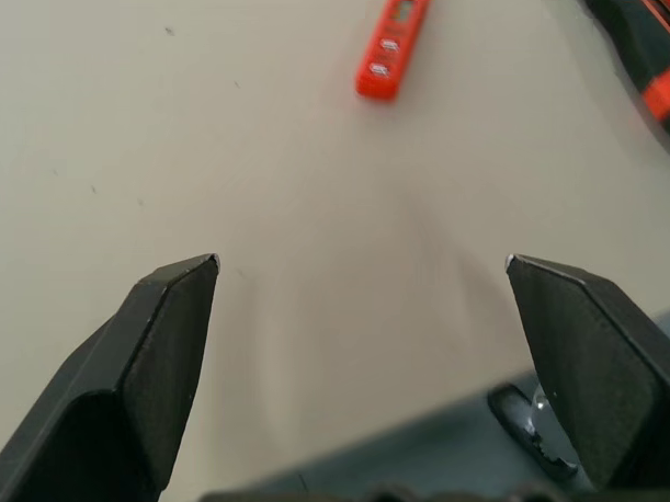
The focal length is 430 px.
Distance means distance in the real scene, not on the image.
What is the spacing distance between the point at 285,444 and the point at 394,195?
9.0 centimetres

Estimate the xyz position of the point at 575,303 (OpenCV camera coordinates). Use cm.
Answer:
(4.2, 0.9, 7.6)

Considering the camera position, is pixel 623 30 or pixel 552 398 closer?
pixel 552 398

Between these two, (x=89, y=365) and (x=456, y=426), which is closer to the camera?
(x=89, y=365)

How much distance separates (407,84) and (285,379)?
0.399 ft

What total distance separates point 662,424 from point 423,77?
0.148 meters

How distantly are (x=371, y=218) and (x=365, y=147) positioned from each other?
0.030 metres

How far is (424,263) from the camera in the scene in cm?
14.7

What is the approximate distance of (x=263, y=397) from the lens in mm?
134

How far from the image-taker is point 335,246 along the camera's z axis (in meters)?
0.151

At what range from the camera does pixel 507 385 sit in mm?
136

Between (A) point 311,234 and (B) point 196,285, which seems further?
(A) point 311,234

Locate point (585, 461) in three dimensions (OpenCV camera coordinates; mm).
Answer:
(42, 35, 73)

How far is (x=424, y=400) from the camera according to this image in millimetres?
135

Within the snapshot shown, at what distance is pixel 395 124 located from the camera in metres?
0.167

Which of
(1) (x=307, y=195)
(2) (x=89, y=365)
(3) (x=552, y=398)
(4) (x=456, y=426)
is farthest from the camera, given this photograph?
(1) (x=307, y=195)

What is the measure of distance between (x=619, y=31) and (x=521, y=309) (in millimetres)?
148

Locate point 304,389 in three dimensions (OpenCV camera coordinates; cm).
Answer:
(-1.0, 4.3, 13.5)

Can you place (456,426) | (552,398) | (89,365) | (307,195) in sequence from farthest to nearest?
(307,195)
(456,426)
(552,398)
(89,365)

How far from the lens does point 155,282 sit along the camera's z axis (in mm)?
76

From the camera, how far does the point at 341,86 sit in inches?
6.90

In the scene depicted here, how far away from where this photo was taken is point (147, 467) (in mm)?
65

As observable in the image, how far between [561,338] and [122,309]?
77mm
